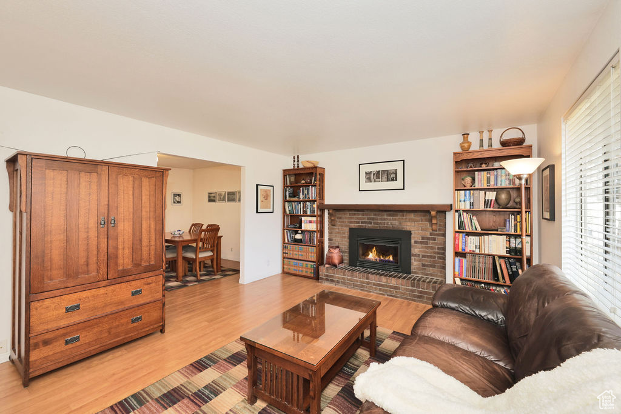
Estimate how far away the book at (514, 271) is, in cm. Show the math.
Opposite edges: (508, 258), (513, 281)
Actual size ≈ 29.1 cm
Apparent size = √((513 − 508)² + (281 − 258)²) = 24 px
Focal length ≈ 270 px
Distance = focal length × actual size ÷ apparent size = 270 × 29.1 ÷ 24 = 327.4 cm
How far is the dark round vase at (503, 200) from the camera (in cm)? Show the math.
Opposite edges: (503, 189), (503, 208)
Actual size ≈ 24.4 cm
Apparent size = 208 − 189 = 19 px
Distance = focal length × actual size ÷ apparent size = 270 × 24.4 ÷ 19 = 346.7 cm
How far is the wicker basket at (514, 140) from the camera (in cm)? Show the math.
Opposite edges: (499, 137), (525, 137)
Actual size ≈ 32.3 cm
Apparent size = 525 − 499 = 26 px
Distance = focal length × actual size ÷ apparent size = 270 × 32.3 ÷ 26 = 335.4 cm
